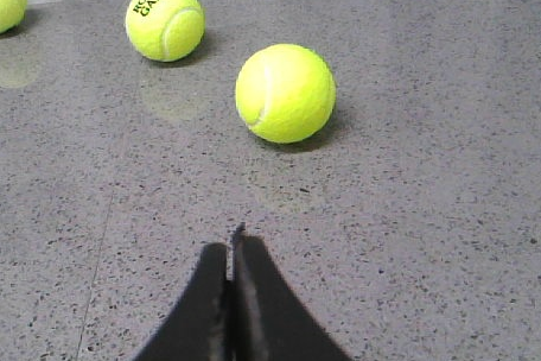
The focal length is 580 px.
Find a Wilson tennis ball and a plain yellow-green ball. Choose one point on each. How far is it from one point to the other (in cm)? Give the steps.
Wilson tennis ball: at (164, 21), depth ~ 47.7 cm
Plain yellow-green ball: at (286, 83), depth ~ 36.8 cm
Offset across the image ~ 10.5 cm
Depth offset = 47.7 - 36.8 = 10.9 cm
Total distance = sqrt(offset across the image**2 + depth offset**2) = sqrt(10.5**2 + 10.9**2) = 15.1 cm
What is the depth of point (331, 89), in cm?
38.4
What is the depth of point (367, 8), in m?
0.560
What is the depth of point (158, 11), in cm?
47.7
